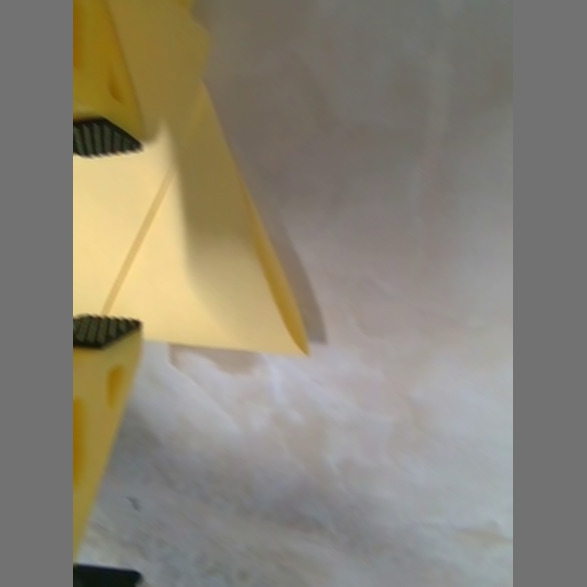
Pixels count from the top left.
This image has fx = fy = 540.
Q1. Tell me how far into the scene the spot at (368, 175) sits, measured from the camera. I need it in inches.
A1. 3.2 in

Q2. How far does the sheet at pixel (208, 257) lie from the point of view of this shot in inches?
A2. 4.3 in

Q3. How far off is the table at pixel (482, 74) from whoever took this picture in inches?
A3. 2.5 in

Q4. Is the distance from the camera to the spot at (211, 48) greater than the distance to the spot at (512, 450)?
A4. No

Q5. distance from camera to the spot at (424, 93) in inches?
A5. 2.7 in

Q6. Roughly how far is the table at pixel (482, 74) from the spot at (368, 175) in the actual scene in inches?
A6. 0.9 in

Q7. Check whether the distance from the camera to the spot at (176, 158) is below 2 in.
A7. No

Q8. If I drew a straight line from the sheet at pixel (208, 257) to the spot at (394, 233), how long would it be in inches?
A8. 1.5 in

